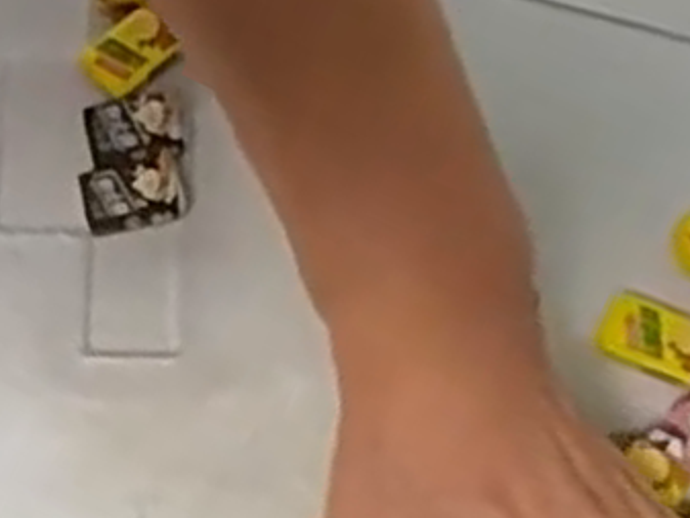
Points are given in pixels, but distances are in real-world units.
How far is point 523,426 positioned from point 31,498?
131 millimetres

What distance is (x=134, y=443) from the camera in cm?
37.1

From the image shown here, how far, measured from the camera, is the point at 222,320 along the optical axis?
15.19 inches

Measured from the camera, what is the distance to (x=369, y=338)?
0.319m

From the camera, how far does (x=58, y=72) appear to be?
396 mm

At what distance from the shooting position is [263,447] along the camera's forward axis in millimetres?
379

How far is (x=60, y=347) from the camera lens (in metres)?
0.375

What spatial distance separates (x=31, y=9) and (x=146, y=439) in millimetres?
125

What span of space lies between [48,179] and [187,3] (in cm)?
9.7

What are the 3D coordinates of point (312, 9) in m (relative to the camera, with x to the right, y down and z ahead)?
(-0.007, -0.050, 0.299)

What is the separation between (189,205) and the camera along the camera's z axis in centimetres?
38.9

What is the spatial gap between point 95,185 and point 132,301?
0.032 m

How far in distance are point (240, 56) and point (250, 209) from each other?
0.295ft

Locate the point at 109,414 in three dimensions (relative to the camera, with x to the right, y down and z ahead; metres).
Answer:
(-0.061, 0.040, 0.372)

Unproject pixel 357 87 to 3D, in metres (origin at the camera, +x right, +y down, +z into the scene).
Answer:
(0.002, -0.035, 0.303)

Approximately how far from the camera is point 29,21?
39.9cm

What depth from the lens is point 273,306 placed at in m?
0.390
